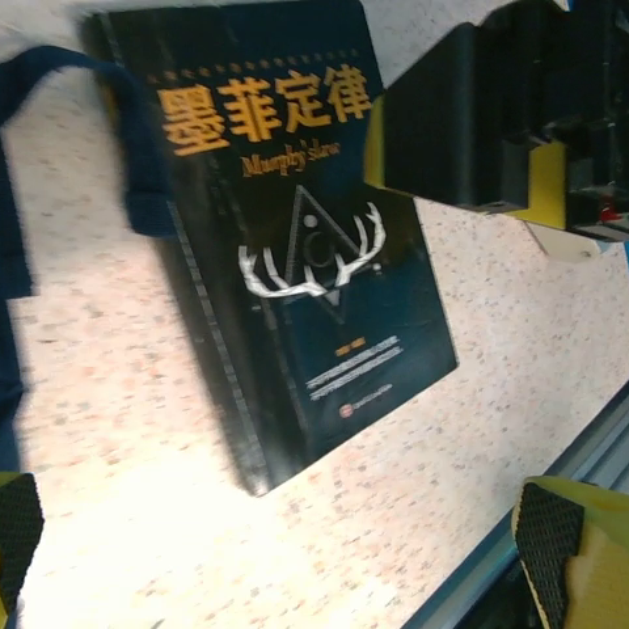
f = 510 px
Since the strap at (129, 131) won't move, the book at (292, 237) must go to the left in the image to meet it.
Vertical direction in the photo, the book at (292, 237) to the strap at (129, 131): up.
